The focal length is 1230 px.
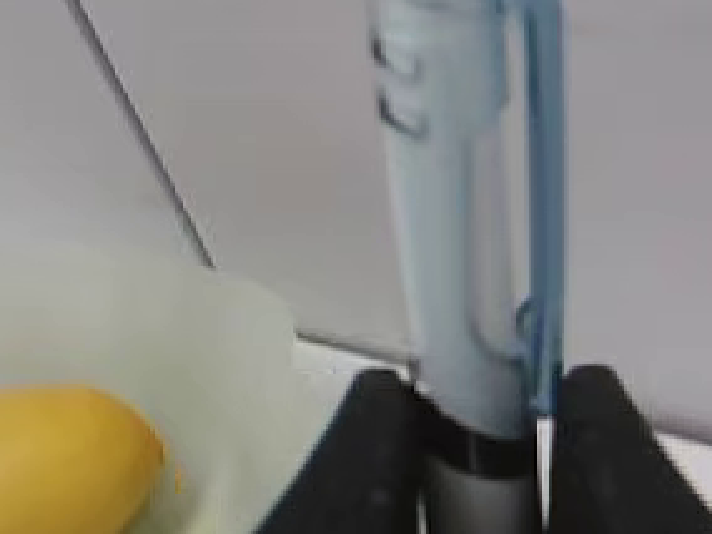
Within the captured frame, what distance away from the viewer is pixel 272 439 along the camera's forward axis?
37.5cm

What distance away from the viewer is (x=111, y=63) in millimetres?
368

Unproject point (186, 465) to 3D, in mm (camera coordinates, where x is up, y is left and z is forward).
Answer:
(-62, 53, 402)

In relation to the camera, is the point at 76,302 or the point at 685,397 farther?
the point at 76,302

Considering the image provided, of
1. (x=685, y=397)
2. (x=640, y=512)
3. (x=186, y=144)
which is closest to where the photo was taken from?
(x=640, y=512)

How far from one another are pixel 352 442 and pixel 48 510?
0.922 ft

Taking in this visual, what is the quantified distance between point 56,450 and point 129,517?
1.24 inches

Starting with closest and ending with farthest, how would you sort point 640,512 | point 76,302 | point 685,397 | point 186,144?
1. point 640,512
2. point 685,397
3. point 186,144
4. point 76,302

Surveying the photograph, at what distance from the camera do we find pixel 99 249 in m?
0.413

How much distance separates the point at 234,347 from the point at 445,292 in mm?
291

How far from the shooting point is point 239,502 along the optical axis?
15.17 inches

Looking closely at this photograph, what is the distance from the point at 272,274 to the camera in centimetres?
41.8

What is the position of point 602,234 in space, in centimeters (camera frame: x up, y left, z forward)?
(0.8, -6.4, 31.4)

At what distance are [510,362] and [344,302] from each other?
0.995ft

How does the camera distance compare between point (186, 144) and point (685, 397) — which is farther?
point (186, 144)

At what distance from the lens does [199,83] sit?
1.160 ft

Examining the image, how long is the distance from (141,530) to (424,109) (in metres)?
0.324

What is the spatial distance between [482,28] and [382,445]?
0.035 m

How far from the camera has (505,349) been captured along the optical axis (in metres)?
0.104

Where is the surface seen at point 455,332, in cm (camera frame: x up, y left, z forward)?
(-0.5, -0.8, 10.3)

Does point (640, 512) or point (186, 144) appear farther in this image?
point (186, 144)

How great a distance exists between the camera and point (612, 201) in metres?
0.303

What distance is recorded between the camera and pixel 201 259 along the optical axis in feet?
1.419
